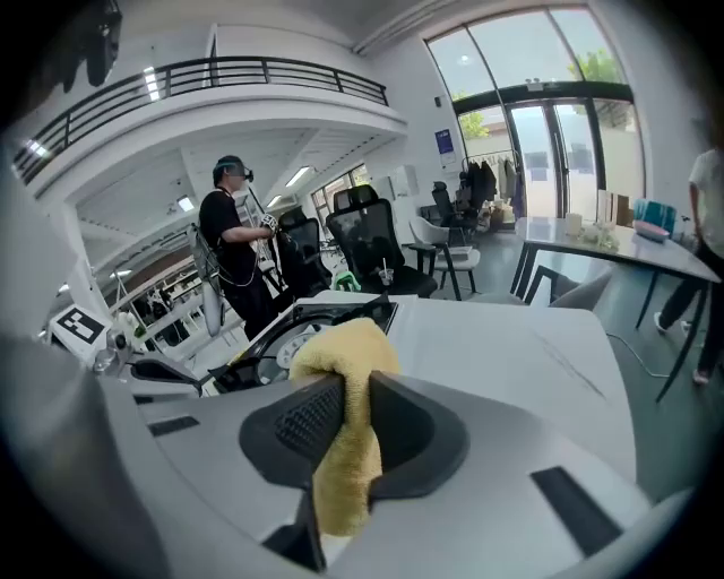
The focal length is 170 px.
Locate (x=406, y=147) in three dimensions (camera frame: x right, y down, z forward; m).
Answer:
(0.979, -2.968, 2.980)

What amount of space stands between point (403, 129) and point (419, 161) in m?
0.748

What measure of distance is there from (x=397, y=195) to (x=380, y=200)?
2.684 meters

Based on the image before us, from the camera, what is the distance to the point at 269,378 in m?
0.186

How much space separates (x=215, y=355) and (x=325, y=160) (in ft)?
16.192

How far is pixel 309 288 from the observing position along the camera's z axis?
4.667 feet

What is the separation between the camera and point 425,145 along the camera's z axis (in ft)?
8.898

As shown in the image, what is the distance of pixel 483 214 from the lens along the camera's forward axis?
2548mm

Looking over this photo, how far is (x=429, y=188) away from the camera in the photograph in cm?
312.1

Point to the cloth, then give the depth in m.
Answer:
(338, 344), 0.104 m

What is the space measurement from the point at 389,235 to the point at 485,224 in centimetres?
252.4

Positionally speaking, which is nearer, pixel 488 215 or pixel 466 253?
pixel 466 253

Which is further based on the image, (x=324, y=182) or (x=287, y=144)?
(x=324, y=182)

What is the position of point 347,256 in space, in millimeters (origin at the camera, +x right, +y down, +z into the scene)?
(-96, -236, 1280)

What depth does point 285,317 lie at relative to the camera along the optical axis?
311mm

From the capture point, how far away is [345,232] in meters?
1.247

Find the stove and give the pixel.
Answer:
(283, 348)

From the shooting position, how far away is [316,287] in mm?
1431

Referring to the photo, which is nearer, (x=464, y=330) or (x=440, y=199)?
(x=464, y=330)
